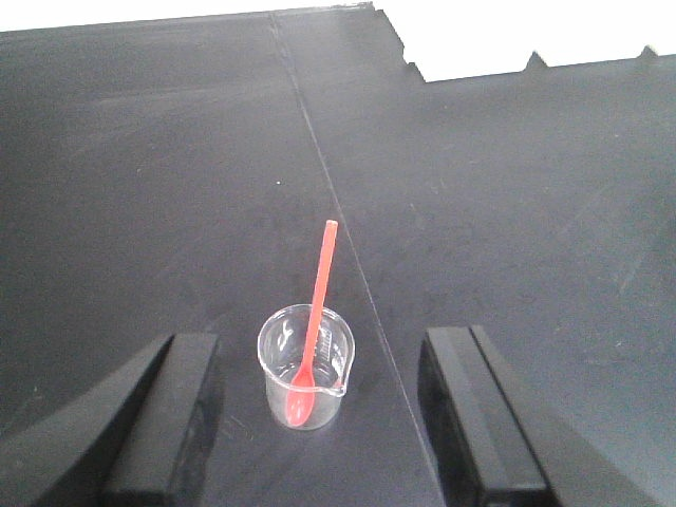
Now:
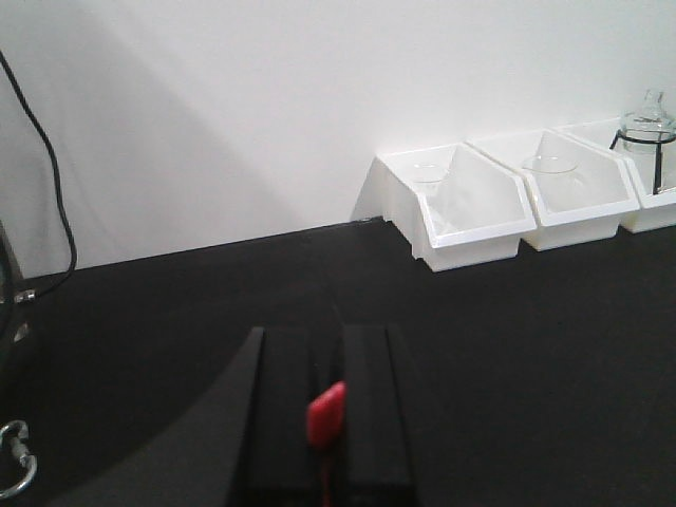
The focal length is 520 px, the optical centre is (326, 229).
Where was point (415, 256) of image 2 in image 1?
[407, 59]
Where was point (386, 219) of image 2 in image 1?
[376, 6]
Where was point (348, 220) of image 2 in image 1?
[329, 3]
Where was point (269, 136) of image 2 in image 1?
out of view
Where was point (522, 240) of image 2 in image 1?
[534, 52]
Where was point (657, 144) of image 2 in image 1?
out of view
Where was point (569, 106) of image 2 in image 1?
out of view
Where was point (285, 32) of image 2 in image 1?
out of view
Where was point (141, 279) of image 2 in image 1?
[69, 54]
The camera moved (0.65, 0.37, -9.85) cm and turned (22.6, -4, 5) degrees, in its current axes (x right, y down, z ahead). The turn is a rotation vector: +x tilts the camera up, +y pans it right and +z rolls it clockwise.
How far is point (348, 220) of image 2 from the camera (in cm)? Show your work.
Same point in image 1: (329, 3)
Lens distortion: small
With the camera's turn undone = (329, 3) rotated by (-22.6, 4, -5) degrees = (354, 220)
Disparity in x = 354 - 348 = 6 px, too small to triangulate
Depth by eye ≈ 90.7 cm
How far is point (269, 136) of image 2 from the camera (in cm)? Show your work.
Same point in image 1: out of view, so can't triangulate
Depth by eye ≈ 81.3 cm
